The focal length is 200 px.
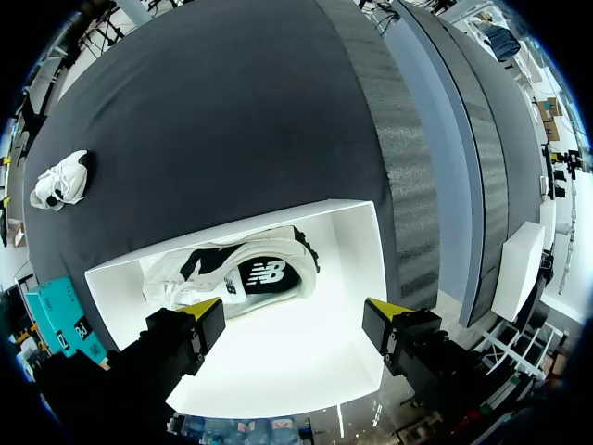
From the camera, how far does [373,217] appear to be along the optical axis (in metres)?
0.168

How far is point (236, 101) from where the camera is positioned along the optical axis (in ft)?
0.874

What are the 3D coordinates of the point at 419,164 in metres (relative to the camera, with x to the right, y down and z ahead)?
(0.245, -0.123, 0.314)

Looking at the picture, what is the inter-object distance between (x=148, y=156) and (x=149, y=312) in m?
0.288

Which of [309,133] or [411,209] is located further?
[411,209]

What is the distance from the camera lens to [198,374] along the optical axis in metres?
0.311

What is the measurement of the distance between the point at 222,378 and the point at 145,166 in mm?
452

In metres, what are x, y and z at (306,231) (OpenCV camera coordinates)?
(0.018, 0.006, 0.305)

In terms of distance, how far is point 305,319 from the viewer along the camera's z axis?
32.6 cm

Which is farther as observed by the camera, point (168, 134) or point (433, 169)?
point (433, 169)

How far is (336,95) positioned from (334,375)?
0.500 m

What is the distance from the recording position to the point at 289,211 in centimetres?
24.5

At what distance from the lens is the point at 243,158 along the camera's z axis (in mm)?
282

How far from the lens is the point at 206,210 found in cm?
28.8

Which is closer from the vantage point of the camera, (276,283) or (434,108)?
(276,283)

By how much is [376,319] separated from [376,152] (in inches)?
11.68

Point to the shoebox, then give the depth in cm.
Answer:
[370,232], 18.2 cm

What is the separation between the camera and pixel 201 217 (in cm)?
28.8
